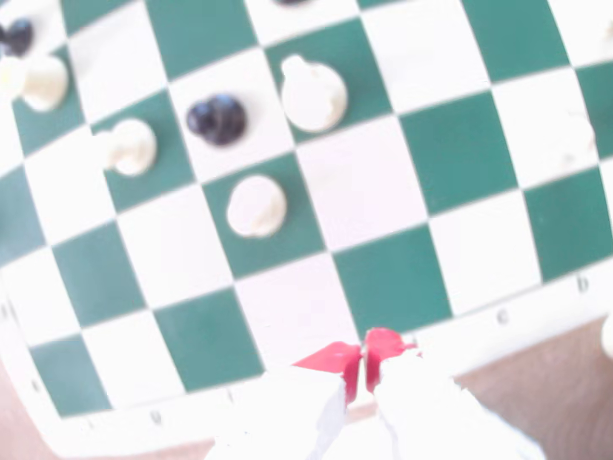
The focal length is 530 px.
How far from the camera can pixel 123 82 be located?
18.4 cm

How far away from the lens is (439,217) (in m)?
0.184

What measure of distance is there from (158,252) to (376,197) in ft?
0.275

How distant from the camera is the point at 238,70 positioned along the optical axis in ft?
0.591

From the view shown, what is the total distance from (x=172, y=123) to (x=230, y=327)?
0.080m

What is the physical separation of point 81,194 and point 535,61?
18.4 centimetres

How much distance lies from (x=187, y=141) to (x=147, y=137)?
15 mm

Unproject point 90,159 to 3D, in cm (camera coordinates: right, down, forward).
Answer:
(-8.5, -2.8, 19.1)

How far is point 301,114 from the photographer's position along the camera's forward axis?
173 mm

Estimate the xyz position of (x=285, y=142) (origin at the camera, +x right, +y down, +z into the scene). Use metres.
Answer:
(-0.007, -0.031, 0.184)

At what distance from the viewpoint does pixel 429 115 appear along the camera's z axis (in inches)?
7.02

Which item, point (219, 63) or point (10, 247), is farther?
point (10, 247)

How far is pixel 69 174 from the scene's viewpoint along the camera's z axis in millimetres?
192

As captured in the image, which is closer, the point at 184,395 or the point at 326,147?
the point at 326,147

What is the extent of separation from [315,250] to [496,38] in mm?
104

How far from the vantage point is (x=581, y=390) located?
0.190 meters

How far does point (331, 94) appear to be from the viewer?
169 millimetres

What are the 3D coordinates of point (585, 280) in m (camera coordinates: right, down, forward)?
(0.111, 0.020, 0.183)

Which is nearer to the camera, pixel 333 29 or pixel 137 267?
pixel 333 29

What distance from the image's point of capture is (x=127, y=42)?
0.180 metres

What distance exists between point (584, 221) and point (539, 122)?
0.043m
